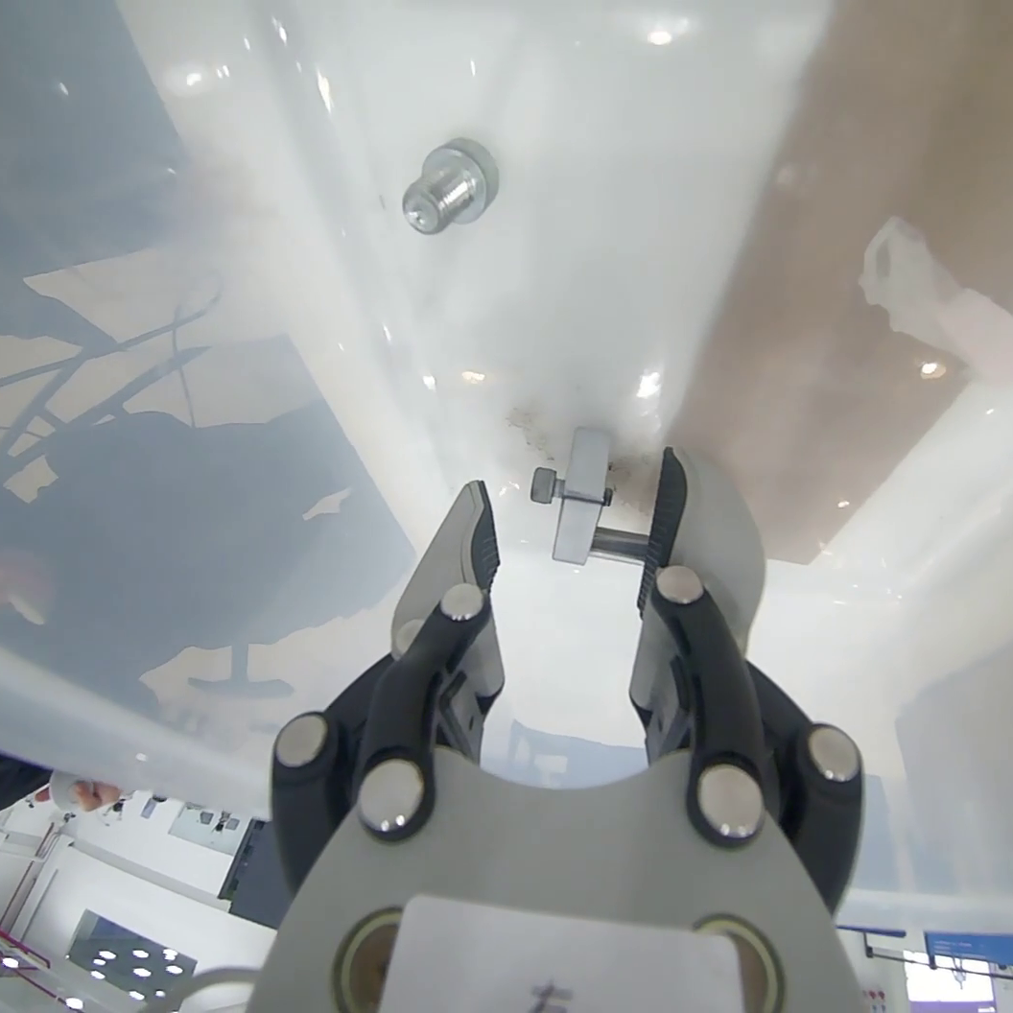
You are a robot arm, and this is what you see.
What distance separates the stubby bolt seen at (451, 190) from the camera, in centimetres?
7.8 centimetres.
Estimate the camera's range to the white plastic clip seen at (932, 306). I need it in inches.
3.6 inches, roughly.
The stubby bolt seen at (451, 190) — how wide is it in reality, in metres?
0.013 metres
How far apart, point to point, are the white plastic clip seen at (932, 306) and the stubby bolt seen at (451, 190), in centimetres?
Close to 9.7 centimetres.
